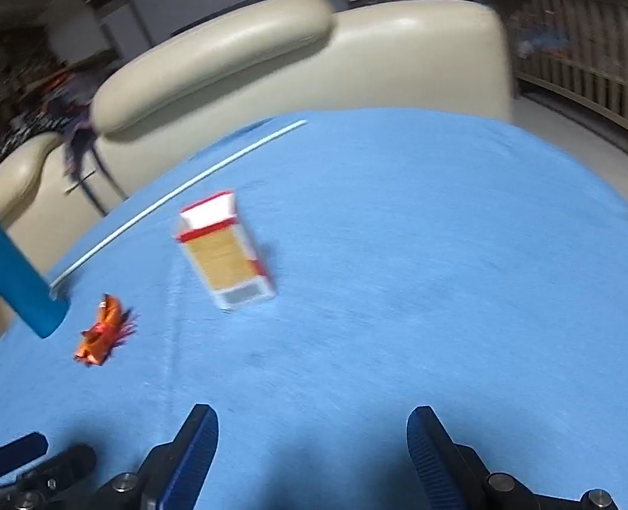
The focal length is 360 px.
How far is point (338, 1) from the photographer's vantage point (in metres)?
3.528

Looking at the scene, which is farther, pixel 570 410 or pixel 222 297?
pixel 222 297

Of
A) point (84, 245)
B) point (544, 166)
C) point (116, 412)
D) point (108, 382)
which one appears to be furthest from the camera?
point (84, 245)

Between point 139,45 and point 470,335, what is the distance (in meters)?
4.995

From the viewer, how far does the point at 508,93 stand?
69.5cm

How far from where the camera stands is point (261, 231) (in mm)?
360

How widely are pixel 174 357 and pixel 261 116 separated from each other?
0.537 m

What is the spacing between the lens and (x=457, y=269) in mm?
241

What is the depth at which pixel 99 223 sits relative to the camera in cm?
60.0

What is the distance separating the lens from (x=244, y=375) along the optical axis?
0.744 feet

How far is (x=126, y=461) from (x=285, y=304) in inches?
6.54

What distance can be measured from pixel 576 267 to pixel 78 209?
903 millimetres

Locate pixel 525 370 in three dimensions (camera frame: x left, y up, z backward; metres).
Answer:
(-0.117, -0.059, -0.167)

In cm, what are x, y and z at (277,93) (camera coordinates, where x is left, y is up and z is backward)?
(6.7, 31.2, -64.5)

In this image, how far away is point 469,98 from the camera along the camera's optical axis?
26.09 inches

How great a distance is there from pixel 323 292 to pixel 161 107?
22.55 inches

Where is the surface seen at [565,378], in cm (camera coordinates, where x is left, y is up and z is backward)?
(-13.8, -6.1, -15.3)

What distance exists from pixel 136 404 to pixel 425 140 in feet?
1.364

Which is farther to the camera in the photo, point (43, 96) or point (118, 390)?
point (43, 96)

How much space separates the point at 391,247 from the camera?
0.281 metres

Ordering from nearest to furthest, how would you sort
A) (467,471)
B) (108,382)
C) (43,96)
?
(467,471)
(108,382)
(43,96)

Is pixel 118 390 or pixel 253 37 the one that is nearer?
pixel 118 390

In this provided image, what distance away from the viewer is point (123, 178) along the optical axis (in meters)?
0.704
